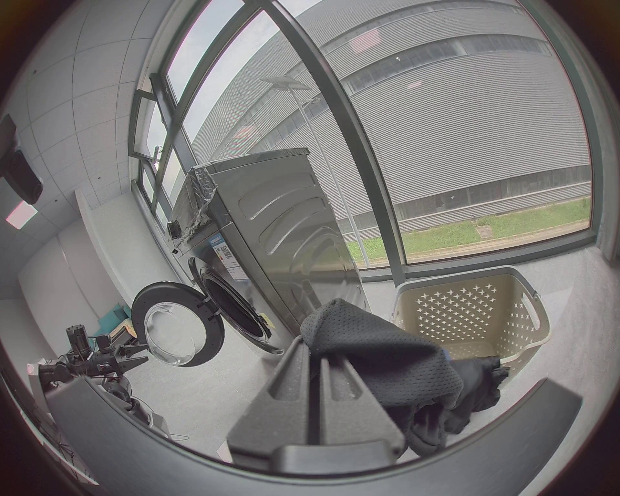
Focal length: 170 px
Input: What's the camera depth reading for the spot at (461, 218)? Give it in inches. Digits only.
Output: 26.9
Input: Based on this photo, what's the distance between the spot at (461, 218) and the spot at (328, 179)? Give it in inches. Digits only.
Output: 29.9
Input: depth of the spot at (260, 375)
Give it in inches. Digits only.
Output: 29.5
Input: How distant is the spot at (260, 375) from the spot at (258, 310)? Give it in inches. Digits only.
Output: 26.6
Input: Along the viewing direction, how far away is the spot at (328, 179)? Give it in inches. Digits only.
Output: 35.9
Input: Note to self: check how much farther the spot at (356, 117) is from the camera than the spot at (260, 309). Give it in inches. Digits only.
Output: 11.4
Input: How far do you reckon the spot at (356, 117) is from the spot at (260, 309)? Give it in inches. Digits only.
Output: 34.5
